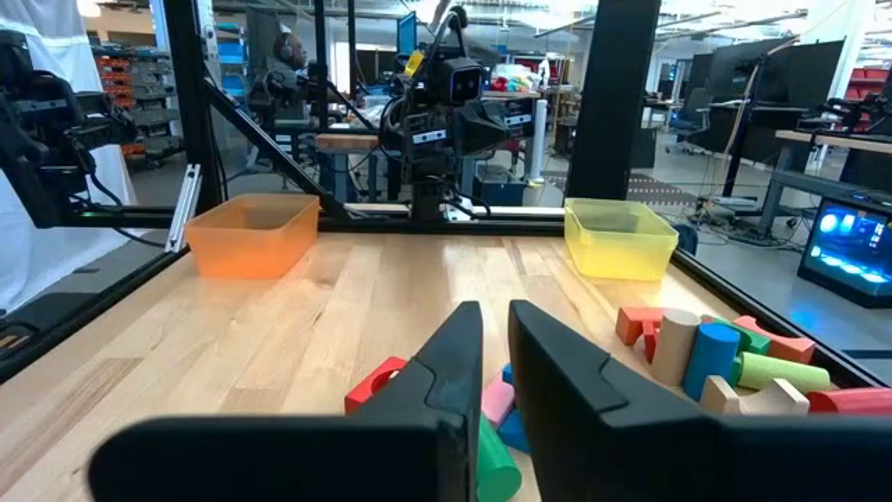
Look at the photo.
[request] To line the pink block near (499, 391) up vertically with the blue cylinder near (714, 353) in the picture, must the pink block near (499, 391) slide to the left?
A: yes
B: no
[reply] B
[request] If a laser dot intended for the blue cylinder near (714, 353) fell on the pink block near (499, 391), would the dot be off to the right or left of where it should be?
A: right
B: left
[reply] B
